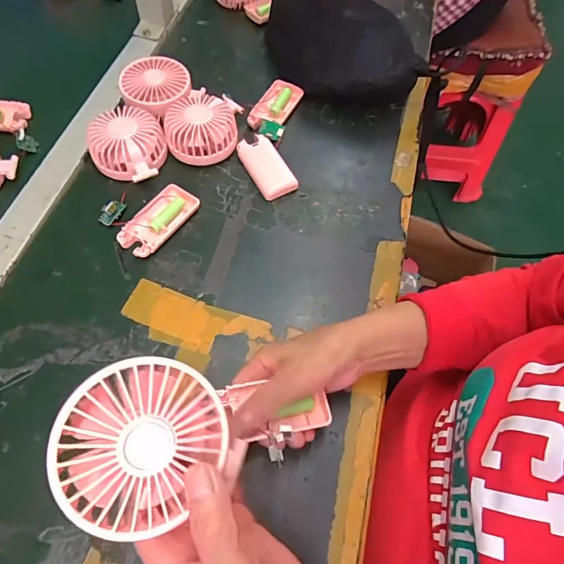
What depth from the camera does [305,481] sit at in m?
0.351

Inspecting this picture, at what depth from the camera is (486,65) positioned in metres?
1.008

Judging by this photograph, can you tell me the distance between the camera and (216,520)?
0.202 metres

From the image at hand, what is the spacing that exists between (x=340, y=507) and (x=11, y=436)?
288mm

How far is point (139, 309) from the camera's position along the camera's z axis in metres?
0.418

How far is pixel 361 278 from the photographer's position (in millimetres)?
451

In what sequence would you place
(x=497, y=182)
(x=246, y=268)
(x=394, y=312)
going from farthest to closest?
(x=497, y=182), (x=246, y=268), (x=394, y=312)

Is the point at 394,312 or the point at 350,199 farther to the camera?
the point at 350,199

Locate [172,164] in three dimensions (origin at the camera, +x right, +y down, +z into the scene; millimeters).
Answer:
(-135, -145, 505)

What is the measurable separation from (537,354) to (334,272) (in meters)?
0.218

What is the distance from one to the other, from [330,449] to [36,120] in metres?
0.736

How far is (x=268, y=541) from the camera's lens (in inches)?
10.04

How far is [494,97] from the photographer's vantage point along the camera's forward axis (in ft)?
3.568

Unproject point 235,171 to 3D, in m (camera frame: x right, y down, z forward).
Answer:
(-0.059, -0.138, 0.512)

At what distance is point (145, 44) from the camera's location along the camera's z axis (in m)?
0.591

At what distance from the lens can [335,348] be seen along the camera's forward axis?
32.3cm

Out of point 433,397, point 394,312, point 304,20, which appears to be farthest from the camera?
point 304,20

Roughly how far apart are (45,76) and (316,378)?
719mm

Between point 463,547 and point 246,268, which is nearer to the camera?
point 463,547

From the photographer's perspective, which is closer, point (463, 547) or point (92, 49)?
point (463, 547)

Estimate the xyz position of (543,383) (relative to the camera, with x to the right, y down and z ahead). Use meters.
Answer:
(0.159, 0.061, 0.249)

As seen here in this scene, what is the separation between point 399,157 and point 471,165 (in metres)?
0.872

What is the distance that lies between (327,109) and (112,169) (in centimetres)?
29.4
